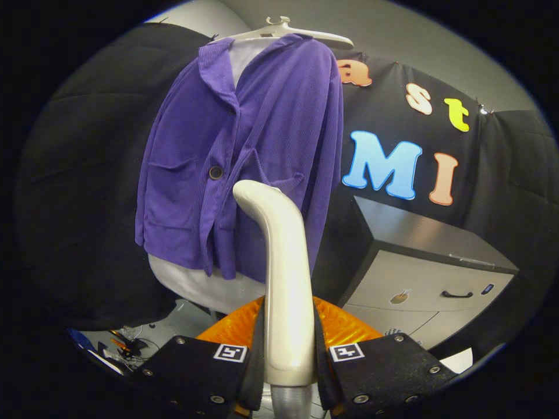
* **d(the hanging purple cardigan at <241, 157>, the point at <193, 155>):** 10.5 centimetres
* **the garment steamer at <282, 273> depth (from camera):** 11.6 centimetres
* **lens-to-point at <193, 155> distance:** 29.3 centimetres
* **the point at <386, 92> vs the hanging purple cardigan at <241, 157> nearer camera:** the hanging purple cardigan at <241, 157>
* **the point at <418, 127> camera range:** 64.1 centimetres
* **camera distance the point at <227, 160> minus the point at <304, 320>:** 17.3 centimetres
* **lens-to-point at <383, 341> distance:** 5.6 centimetres
